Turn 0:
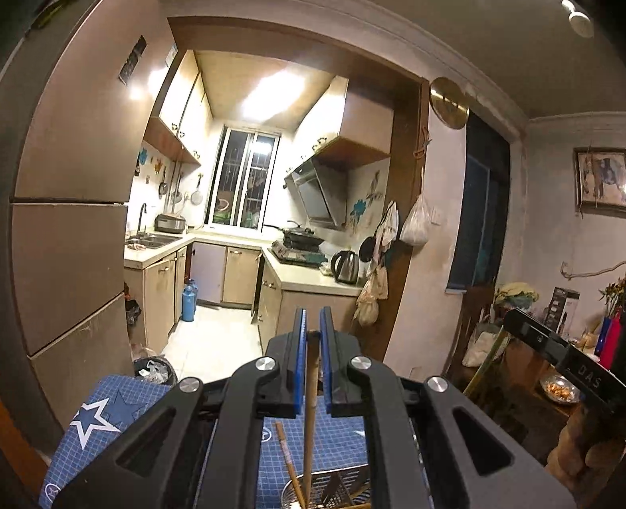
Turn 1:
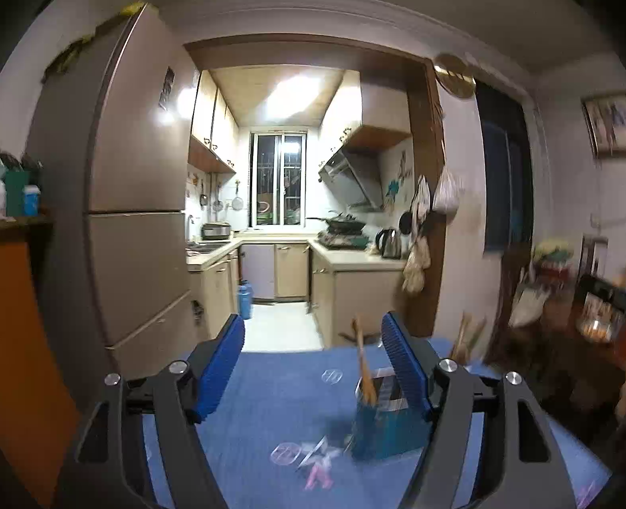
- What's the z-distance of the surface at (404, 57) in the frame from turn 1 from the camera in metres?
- 1.03 m
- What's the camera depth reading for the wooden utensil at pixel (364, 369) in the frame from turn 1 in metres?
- 0.30 m
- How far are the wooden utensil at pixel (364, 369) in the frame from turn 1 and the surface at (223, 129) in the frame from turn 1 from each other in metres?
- 2.56 m
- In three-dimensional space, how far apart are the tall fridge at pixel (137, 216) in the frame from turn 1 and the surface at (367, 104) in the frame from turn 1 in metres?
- 1.45 m
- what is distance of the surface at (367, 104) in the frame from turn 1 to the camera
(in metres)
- 1.35 m
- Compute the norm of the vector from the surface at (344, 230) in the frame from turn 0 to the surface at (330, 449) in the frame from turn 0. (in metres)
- 1.78 m
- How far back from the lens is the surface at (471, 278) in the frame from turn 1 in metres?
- 1.30 m
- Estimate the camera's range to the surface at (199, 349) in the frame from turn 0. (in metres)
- 1.76 m
